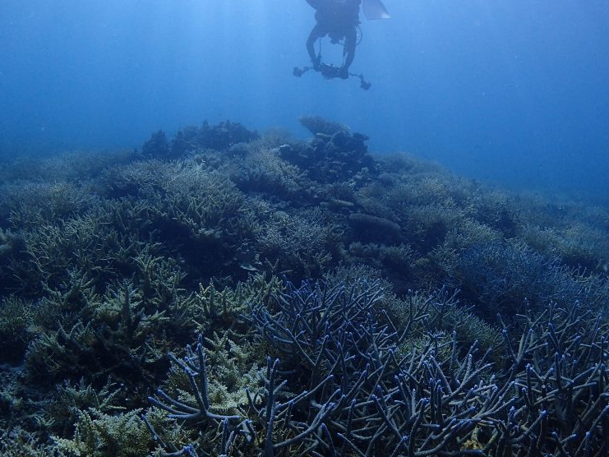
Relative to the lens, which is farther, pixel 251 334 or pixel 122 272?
pixel 122 272

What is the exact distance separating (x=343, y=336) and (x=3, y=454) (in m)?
2.48

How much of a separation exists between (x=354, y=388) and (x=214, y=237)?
4631 millimetres

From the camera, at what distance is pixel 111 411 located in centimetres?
345

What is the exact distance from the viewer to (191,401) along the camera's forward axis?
3.01 m

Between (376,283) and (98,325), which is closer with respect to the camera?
(98,325)

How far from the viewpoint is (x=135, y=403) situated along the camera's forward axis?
353 centimetres

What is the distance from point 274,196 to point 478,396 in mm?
7302

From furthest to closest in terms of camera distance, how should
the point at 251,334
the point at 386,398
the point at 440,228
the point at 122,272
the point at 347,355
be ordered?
the point at 440,228 > the point at 122,272 > the point at 251,334 > the point at 347,355 > the point at 386,398

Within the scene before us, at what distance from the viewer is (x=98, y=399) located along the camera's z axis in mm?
3370

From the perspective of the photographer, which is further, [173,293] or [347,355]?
[173,293]

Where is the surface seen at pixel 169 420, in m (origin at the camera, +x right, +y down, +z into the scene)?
(-1.03, 1.47, 2.88)

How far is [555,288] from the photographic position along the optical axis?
241 inches

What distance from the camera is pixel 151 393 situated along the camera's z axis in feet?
12.0

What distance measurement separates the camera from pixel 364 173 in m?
11.7

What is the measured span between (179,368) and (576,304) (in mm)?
4139

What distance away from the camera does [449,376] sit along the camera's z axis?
2.98m

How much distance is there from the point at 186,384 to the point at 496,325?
15.0ft

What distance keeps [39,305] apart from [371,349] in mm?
4019

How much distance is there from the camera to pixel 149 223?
6.84 m

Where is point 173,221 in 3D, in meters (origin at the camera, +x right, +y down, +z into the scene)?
(-2.35, -0.11, 6.94)

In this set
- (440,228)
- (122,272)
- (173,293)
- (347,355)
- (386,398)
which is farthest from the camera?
(440,228)

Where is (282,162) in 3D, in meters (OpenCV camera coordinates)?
(-0.62, -1.89, 11.16)
